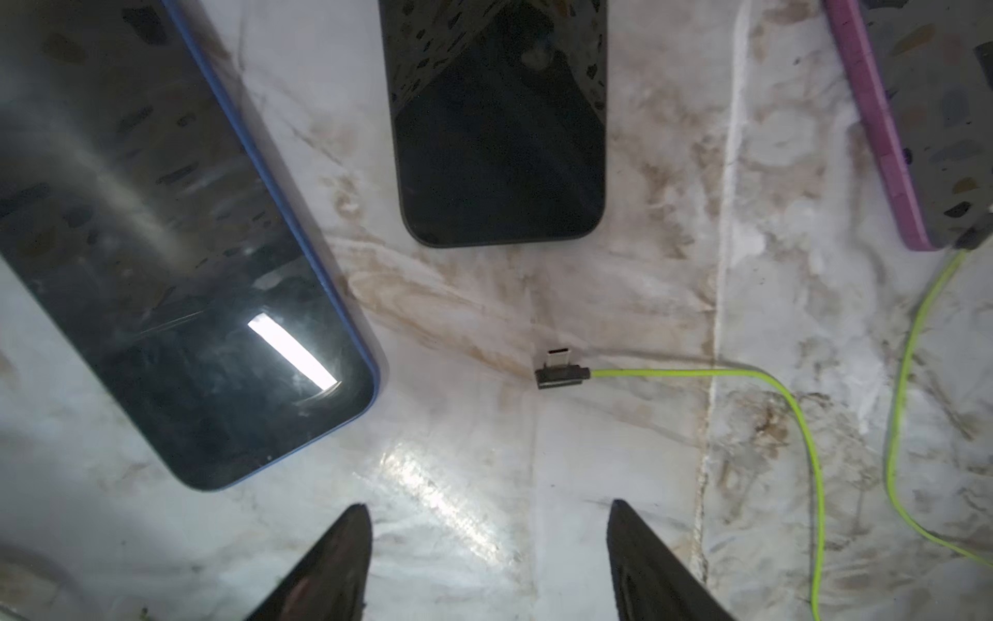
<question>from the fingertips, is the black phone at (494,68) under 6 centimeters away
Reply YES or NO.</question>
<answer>NO</answer>
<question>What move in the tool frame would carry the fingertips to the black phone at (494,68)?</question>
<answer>0.1 centimeters right / 10.6 centimeters up / 6.9 centimeters forward</answer>
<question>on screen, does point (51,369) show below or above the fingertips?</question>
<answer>above</answer>
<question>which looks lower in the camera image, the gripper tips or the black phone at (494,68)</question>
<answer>the gripper tips</answer>
